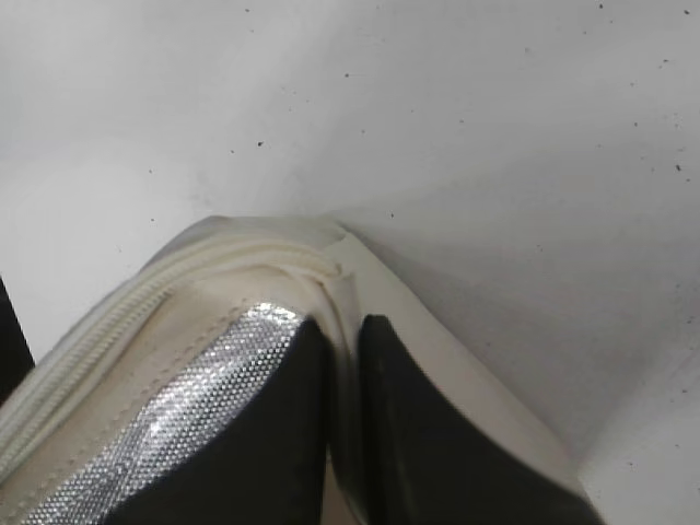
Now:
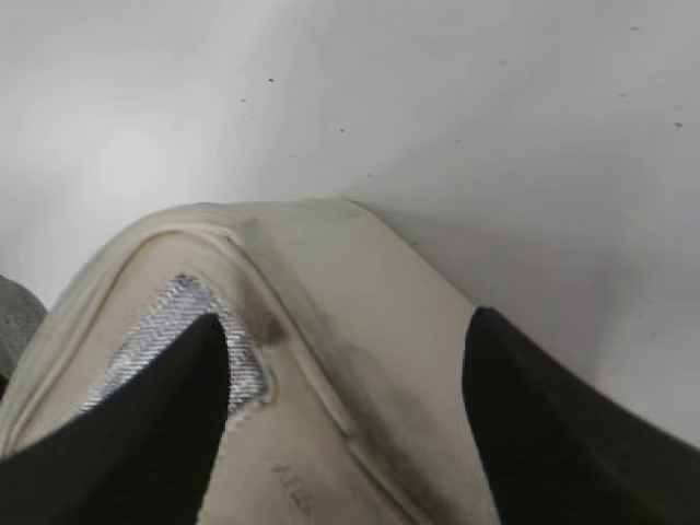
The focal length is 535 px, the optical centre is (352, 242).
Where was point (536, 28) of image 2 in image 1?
[609, 52]
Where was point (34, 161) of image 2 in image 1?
[6, 21]
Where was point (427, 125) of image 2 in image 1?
[465, 116]
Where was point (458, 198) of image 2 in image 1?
[474, 202]
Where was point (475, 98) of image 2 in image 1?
[523, 105]
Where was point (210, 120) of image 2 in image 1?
[227, 38]
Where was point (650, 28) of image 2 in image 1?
out of view
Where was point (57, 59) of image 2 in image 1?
out of view
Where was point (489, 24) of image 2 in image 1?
[562, 32]
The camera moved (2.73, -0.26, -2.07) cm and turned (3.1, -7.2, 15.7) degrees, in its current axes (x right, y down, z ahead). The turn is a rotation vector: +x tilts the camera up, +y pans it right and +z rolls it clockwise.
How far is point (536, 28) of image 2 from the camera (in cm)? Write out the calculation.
Match in image 1: (609, 52)
Lens distortion: small
With the camera's turn undone = (609, 52) rotated by (-3.1, 7.2, -15.7) degrees = (628, -1)
Disparity in x = 628 − 536 = 92 px
Pixels from centre = 628 − 352 = 276 px
Depth = (focal length × move right − pixels from centre × move ahead) / disparity = (535 × 2.73 − 276 × (-2.07)) / 92 = (1460.55 − (-571.32)) / 92 = 2031.87 / 92 = 22.1 cm
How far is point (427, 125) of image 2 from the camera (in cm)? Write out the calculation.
Match in image 1: (465, 116)
Lens distortion: small
With the camera's turn undone = (465, 116) rotated by (-3.1, 7.2, -15.7) degrees = (499, 107)
Disparity in x = 499 − 427 = 72 px
Pixels from centre = 499 − 352 = 147 px
Depth = (focal length × move right − pixels from centre × move ahead) / disparity = (535 × 2.73 − 147 × (-2.07)) / 72 = (1460.55 − (-304.29)) / 72 = 1764.84 / 72 = 24.5 cm
